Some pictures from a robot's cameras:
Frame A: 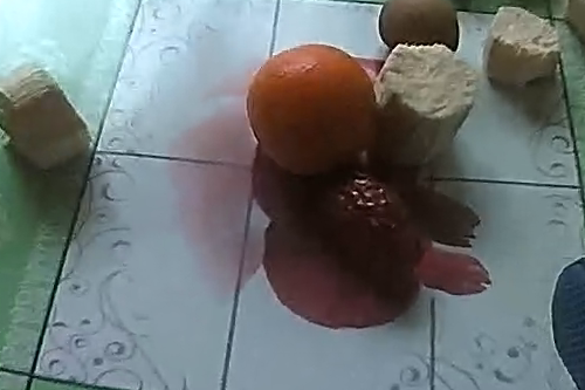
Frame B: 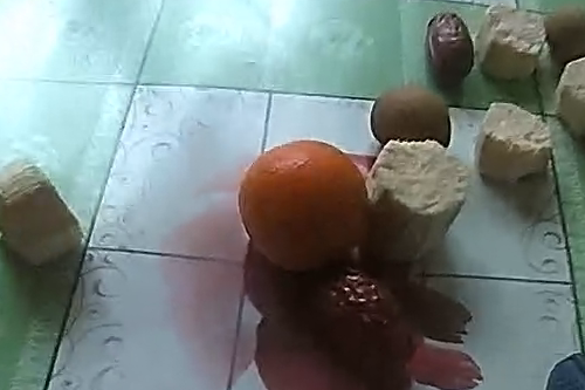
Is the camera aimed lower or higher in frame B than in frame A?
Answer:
higher
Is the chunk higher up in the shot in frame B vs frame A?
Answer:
no
